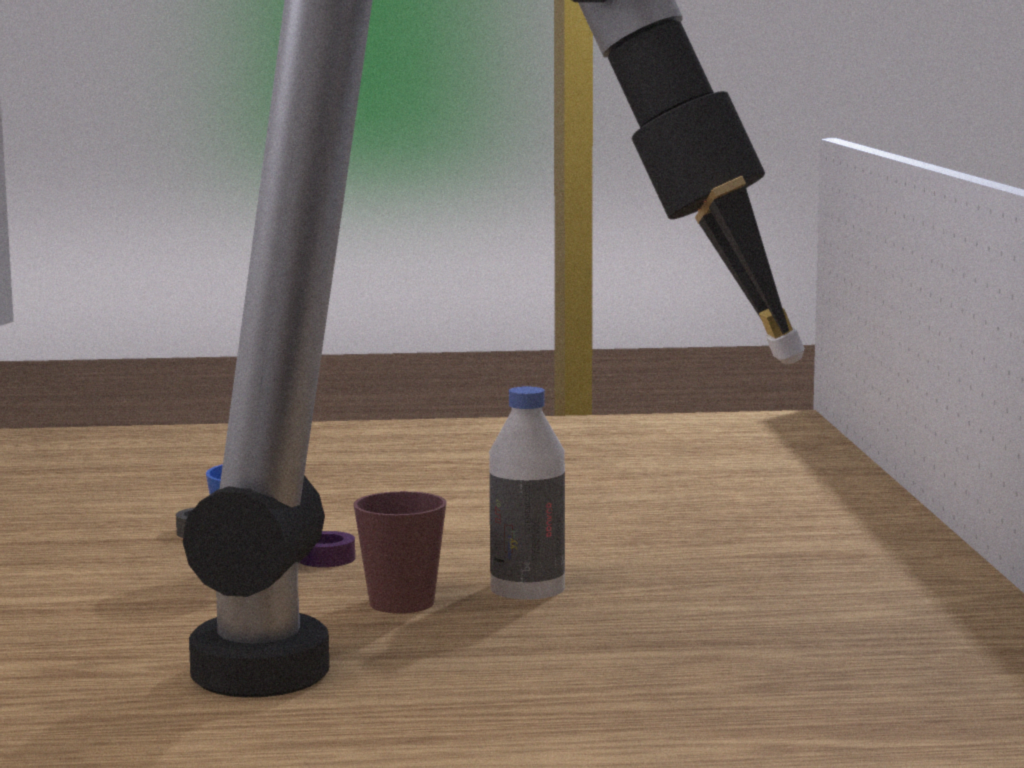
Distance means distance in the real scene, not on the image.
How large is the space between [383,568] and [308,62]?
0.45 m

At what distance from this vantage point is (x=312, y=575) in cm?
165.0

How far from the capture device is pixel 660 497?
190.4 cm

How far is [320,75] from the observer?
127.5 cm

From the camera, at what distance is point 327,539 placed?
1712 millimetres

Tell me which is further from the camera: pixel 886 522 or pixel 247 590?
pixel 886 522

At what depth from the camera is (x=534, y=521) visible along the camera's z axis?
1.57 m

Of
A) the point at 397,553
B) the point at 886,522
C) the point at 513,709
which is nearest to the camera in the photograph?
the point at 513,709

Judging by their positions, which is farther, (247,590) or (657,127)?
(247,590)

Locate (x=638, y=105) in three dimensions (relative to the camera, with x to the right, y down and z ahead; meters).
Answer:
(0.085, -0.187, 1.263)

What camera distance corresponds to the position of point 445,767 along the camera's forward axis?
4.040ft

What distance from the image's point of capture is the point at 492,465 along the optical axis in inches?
62.05

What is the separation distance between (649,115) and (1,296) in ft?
19.54

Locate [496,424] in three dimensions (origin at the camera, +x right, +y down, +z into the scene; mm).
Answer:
(-18, 48, 2242)

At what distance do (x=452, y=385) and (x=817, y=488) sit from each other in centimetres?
384.2

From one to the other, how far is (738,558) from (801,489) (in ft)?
0.86

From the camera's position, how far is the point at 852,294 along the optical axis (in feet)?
6.97
